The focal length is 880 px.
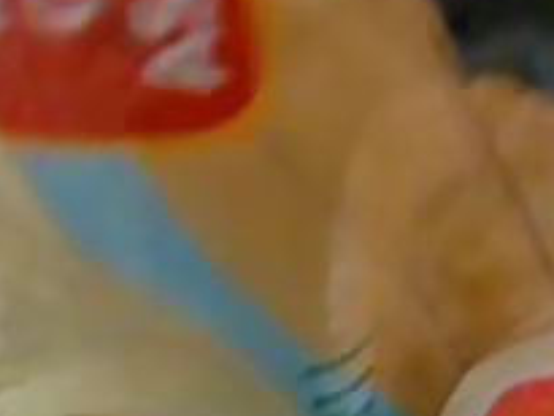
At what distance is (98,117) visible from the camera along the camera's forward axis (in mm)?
80

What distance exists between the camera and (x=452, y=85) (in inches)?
3.98

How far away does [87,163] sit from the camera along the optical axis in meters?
0.08

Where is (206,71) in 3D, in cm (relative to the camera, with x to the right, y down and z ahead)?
(-0.7, -1.3, 8.5)

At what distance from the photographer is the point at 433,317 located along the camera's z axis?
0.10 meters

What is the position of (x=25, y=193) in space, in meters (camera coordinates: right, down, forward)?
(-0.023, -0.001, 0.079)

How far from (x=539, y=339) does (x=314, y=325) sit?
32 millimetres

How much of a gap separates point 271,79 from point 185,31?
0.01 metres

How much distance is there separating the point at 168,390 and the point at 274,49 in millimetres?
35

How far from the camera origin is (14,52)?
0.254ft

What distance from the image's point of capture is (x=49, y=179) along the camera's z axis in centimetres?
7.9

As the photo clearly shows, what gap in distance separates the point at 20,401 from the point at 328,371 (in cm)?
3.2

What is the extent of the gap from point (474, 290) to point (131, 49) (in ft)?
0.16

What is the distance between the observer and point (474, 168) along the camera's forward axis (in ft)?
0.34

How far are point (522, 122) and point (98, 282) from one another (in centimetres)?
5.4

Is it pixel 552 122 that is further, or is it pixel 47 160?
pixel 552 122

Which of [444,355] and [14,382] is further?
[444,355]

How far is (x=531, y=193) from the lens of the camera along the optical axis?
0.11 meters

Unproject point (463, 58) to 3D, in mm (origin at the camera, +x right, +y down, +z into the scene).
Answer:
(21, -16, 101)

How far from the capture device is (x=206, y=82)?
0.09 meters
